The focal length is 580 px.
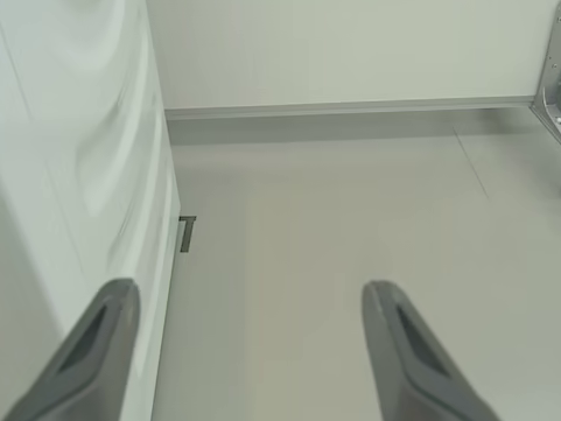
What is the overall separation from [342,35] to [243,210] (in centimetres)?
27.5

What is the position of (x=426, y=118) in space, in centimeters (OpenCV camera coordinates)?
(23.6, -15.0, 98.3)

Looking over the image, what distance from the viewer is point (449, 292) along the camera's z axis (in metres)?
0.67

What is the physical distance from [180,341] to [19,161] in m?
0.38

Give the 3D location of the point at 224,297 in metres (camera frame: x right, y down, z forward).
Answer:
(-0.065, 0.101, 0.657)

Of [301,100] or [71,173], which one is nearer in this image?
[71,173]

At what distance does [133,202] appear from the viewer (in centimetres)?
49.6

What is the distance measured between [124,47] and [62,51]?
0.17 meters

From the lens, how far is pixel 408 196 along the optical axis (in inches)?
32.18

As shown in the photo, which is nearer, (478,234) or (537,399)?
(537,399)

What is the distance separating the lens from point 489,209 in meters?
0.79

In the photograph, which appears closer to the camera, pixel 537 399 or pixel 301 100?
pixel 537 399

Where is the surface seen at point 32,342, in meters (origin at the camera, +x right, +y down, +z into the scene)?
(-0.143, 0.076, 0.317)

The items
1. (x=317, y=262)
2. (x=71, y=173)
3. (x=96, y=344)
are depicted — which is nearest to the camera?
(x=96, y=344)

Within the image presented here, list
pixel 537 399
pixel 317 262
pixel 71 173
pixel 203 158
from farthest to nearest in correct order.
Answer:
pixel 203 158 → pixel 317 262 → pixel 537 399 → pixel 71 173

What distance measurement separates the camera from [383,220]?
77.4 cm

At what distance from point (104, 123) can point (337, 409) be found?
0.33 metres

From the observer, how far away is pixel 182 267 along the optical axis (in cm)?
70.2

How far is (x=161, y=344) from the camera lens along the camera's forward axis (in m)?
0.60

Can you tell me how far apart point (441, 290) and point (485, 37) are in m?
0.37

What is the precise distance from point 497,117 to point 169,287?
62.3 centimetres

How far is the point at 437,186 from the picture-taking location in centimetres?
83.5

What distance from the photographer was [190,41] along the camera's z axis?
810 mm
